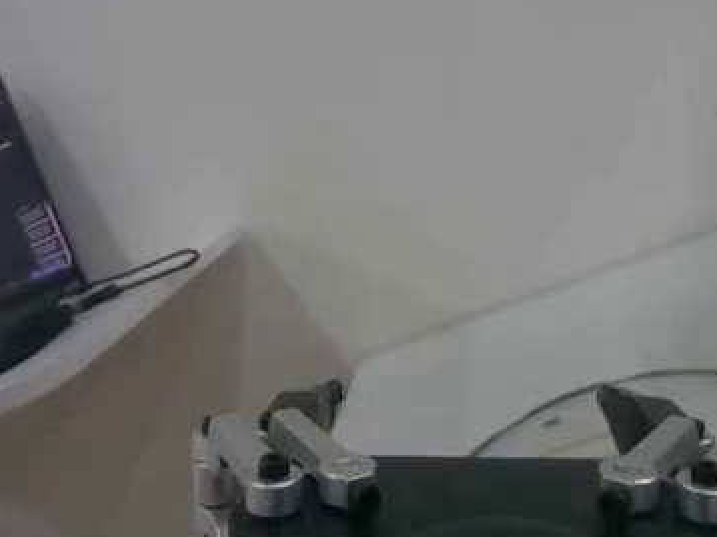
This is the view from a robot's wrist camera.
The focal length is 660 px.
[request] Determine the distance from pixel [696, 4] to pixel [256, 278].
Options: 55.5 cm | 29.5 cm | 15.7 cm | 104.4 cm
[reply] 55.5 cm
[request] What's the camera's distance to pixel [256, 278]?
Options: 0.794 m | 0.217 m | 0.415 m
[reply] 0.794 m
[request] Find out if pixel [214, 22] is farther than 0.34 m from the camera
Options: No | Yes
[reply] Yes
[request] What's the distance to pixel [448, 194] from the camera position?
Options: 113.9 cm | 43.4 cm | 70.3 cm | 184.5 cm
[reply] 70.3 cm
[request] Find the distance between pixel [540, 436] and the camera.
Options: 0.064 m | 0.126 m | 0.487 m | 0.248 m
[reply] 0.487 m
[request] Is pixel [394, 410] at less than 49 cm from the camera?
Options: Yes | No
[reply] No
